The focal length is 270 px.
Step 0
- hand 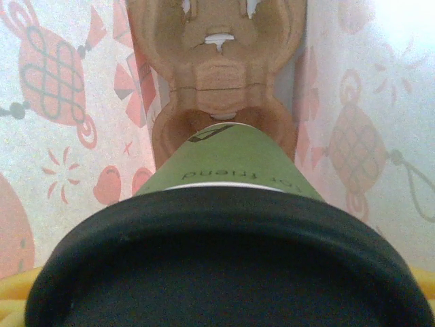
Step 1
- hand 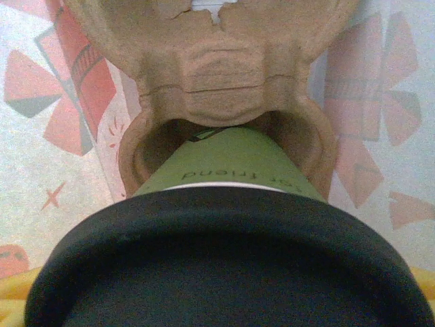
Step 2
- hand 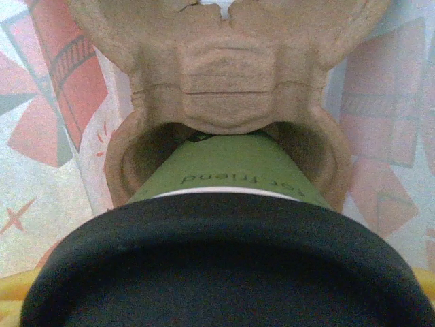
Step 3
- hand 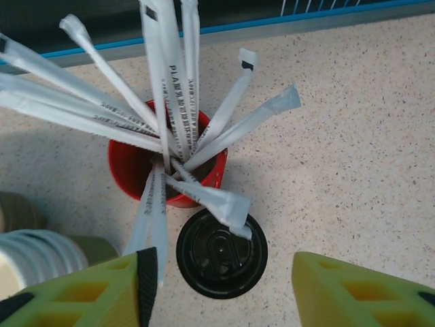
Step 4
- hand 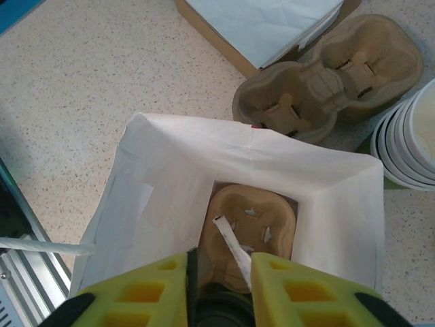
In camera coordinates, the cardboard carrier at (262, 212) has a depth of 0.349 m.
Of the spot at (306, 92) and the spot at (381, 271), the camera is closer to the spot at (381, 271).
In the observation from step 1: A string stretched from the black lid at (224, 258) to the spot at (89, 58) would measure 0.131 m.
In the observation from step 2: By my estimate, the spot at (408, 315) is 0.057 m from the camera.
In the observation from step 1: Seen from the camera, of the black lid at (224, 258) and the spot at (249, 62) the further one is the spot at (249, 62).
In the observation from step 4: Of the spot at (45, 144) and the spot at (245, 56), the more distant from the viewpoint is the spot at (45, 144).
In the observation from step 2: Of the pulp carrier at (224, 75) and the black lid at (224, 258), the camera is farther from the pulp carrier.
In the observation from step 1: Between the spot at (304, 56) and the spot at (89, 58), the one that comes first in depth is the spot at (304, 56).
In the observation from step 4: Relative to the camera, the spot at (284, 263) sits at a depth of 0.079 m.
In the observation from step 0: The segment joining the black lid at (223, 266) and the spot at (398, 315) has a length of 0.041 m.
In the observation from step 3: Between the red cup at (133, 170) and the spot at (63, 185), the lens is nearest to the red cup at (133, 170).
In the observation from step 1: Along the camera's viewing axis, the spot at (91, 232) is 0.057 m out.
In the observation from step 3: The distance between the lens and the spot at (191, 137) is 0.248 m.
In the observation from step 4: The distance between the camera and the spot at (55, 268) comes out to 0.386 m.
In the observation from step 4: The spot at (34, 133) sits 0.437 m from the camera.
